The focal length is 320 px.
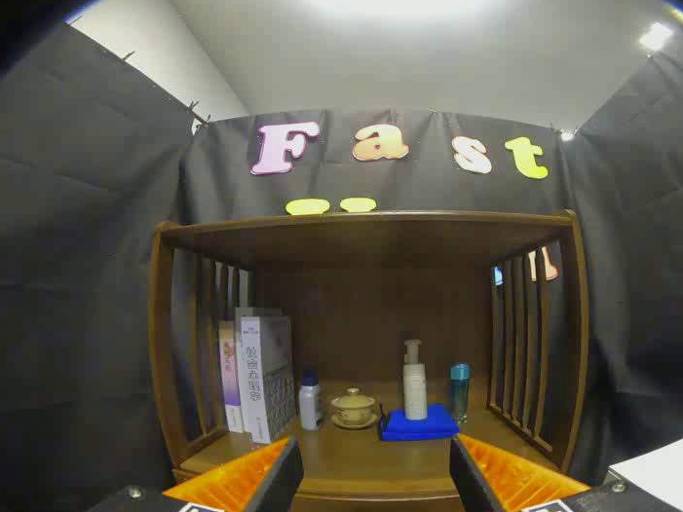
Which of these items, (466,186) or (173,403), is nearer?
(173,403)

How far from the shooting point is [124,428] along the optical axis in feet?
2.17

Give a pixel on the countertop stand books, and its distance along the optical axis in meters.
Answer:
(258, 375), 0.452 meters

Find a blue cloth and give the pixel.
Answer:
[419, 424]

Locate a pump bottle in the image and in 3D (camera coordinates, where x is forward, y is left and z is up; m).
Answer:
(414,382), at (0.533, -0.133, -0.264)

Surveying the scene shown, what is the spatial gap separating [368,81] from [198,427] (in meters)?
2.90

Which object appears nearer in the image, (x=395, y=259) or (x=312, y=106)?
(x=395, y=259)

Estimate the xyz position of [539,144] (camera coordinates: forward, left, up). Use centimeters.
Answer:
(133.4, -98.2, 71.7)

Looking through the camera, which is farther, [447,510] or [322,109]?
[322,109]

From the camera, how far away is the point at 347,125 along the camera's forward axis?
137.9cm

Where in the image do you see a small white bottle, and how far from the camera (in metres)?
(310,401), 0.505 metres

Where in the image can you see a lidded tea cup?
(353, 407)

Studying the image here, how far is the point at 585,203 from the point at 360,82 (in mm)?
2173

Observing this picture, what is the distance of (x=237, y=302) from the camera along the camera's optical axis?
60.2cm

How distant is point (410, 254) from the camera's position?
0.54m

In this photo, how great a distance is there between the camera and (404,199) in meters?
1.22

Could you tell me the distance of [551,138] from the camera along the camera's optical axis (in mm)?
1350

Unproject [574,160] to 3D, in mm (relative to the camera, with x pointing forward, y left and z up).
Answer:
(1215, -1118, 615)

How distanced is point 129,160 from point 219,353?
3.224 ft

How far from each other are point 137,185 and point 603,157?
6.227ft

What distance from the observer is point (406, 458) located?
1.201 feet

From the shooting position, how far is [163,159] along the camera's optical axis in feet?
3.75

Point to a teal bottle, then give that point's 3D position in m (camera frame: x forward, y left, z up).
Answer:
[460,389], at (0.504, -0.216, -0.276)
